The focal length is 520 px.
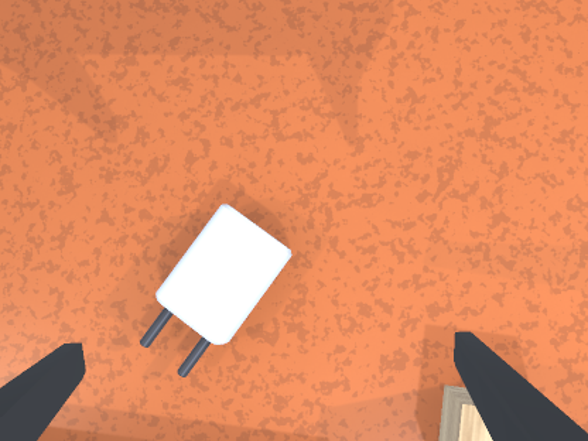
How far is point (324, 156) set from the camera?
0.717ft

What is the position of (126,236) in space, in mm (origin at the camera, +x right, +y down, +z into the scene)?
(-71, 7, 224)

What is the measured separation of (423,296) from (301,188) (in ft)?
0.218

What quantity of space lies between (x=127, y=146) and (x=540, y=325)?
0.611 feet

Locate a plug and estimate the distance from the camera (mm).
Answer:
(218,280), 196 mm

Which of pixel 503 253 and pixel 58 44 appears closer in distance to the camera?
pixel 503 253

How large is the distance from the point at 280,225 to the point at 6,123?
131 millimetres

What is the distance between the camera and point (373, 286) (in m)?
0.209

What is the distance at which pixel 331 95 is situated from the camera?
0.222 metres

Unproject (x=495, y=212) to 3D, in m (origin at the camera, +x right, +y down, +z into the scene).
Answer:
(0.082, -0.003, 0.207)

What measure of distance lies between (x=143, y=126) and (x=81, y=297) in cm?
7.7

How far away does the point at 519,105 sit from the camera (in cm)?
21.2

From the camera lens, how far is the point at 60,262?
0.226 metres

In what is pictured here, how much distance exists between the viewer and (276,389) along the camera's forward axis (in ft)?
0.684

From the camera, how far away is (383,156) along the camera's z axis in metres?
0.216

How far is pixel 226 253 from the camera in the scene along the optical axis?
0.197m
